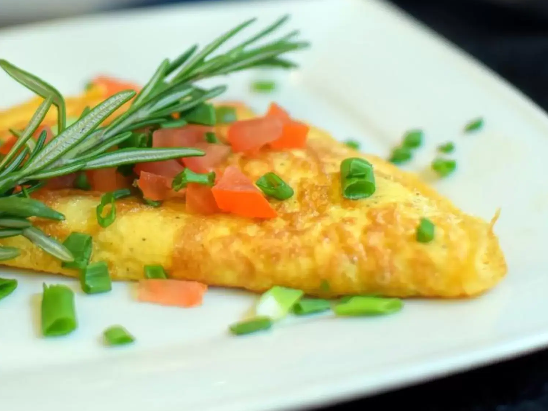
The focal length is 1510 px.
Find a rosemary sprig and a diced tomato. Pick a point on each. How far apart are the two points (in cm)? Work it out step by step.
Rosemary sprig: at (69, 151), depth ≈ 42.8 cm
Diced tomato: at (170, 291), depth ≈ 41.5 cm
Difference in the image plane ≈ 4.9 cm
Depth difference = 42.8 - 41.5 = 1.3 cm
Distance = √(difference in the image plane² + depth difference²) = √(4.9² + 1.3²) = 5.1 cm
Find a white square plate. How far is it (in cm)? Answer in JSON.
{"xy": [178, 354], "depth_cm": 39.0}
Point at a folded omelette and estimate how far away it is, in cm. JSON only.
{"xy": [164, 230], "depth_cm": 42.5}
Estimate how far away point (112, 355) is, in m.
0.39
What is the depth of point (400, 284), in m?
0.41
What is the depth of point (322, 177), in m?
0.44
